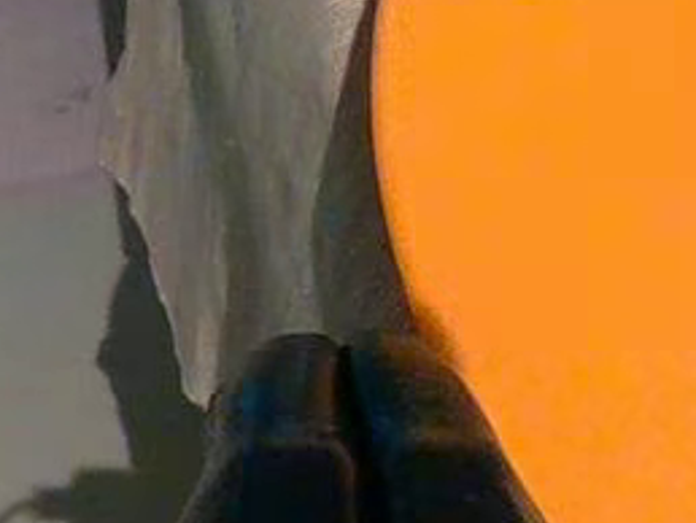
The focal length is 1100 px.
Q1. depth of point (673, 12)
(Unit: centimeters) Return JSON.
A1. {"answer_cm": 14.7}

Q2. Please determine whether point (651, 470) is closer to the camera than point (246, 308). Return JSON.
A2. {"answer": true}

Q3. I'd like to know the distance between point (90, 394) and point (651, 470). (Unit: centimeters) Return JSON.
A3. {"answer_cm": 85.7}

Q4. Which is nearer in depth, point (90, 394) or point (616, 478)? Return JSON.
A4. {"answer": "point (616, 478)"}

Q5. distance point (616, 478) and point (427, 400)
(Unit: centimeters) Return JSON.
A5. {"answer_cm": 3.0}

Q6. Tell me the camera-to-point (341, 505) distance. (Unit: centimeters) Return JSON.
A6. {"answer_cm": 6.9}

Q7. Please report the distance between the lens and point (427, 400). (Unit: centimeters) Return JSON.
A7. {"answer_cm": 8.2}

